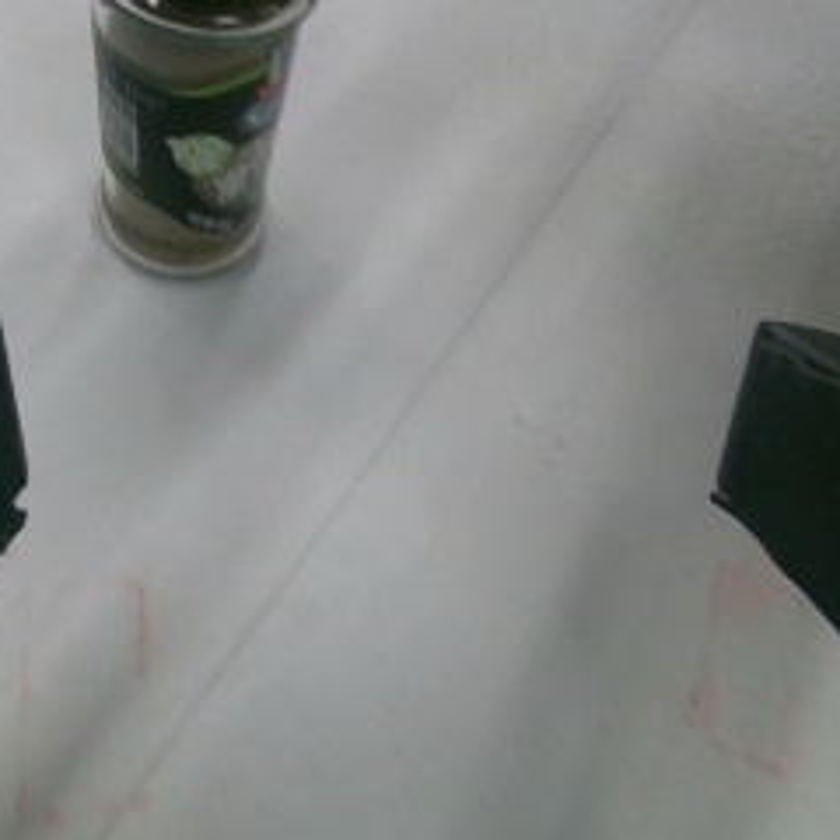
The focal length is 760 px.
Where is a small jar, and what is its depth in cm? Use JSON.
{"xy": [187, 54], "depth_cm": 12.5}
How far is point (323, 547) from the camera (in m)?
0.17
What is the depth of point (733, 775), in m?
0.17
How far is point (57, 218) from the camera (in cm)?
18.8
